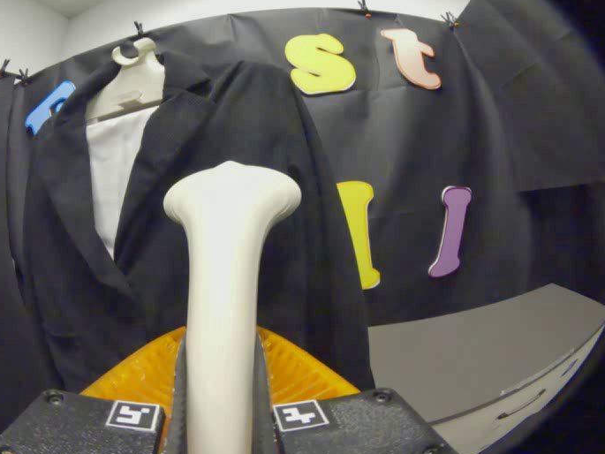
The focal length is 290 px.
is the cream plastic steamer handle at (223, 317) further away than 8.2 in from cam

No.

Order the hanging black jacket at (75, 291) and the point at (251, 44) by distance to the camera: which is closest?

the hanging black jacket at (75, 291)

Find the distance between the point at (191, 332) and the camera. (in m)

Estimated at 0.113 m.

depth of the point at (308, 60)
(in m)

It's 0.716 m away.

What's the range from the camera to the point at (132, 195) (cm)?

Maybe 25.5 cm.

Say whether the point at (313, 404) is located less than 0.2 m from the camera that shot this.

Yes.

